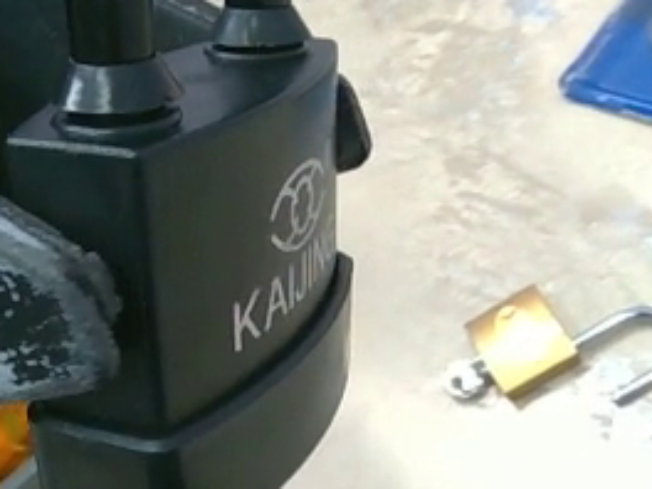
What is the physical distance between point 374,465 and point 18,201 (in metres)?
0.32

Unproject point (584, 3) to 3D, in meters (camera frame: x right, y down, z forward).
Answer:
(0.115, -0.107, 0.475)

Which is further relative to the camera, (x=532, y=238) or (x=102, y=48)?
(x=532, y=238)

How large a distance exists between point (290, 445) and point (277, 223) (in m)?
0.03

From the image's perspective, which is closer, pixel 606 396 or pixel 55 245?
pixel 55 245

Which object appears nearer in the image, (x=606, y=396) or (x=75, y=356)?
(x=75, y=356)

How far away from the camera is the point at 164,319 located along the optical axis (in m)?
0.09

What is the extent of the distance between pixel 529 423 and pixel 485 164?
129mm

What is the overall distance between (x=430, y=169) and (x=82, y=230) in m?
0.38

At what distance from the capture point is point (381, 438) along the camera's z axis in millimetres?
397

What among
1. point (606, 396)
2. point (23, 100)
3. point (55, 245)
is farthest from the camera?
point (606, 396)

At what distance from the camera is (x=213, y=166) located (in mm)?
95

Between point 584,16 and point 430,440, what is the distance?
21.1 cm

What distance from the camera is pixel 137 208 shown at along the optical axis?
0.294 ft

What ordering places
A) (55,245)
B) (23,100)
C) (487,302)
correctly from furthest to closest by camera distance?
(487,302) → (23,100) → (55,245)

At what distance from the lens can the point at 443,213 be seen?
447 mm

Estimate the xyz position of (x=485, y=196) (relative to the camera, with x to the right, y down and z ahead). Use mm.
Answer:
(68, -19, 441)

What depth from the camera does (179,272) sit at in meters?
0.09

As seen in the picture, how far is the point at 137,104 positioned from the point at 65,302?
0.78 inches

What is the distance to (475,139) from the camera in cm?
46.2

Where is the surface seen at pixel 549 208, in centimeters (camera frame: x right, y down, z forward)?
(9.2, -1.3, 42.1)

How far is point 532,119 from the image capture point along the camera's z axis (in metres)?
0.45

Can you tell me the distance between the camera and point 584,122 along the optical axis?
43.8 cm
